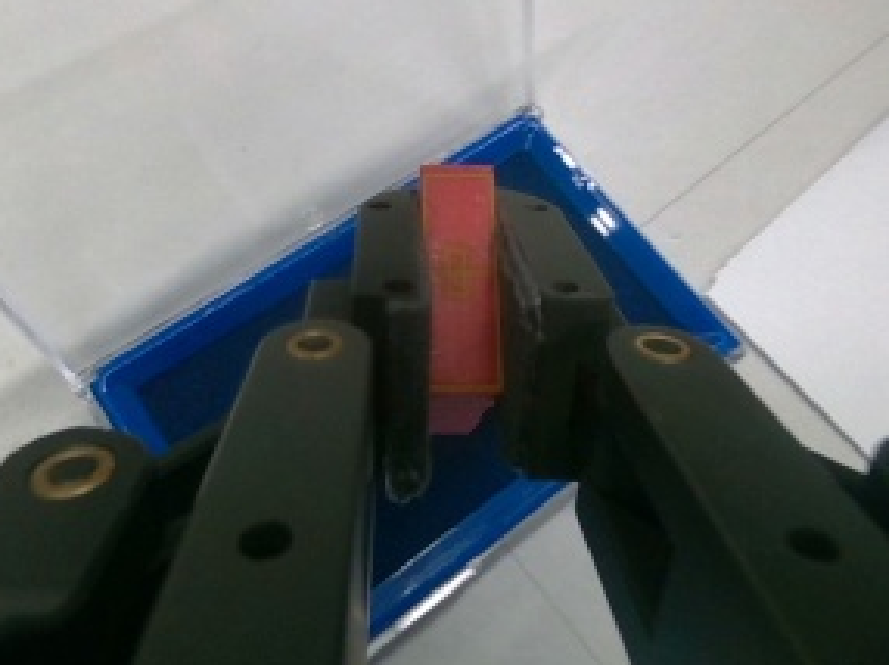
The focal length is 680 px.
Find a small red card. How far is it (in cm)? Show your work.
Position in the image: (461, 271)
Edge pixels: (457, 165), (466, 429)
Span in pixels = sqrt((466 - 457)^2 + (429 - 165)^2) = 264 px
Actual span ≈ 4.4 cm
Depth = focal length * actual span / span in pixels = 680 * 4.4 / 264 = 11.3 cm
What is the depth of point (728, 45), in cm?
21.7
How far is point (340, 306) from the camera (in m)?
0.09
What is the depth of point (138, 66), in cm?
20.1
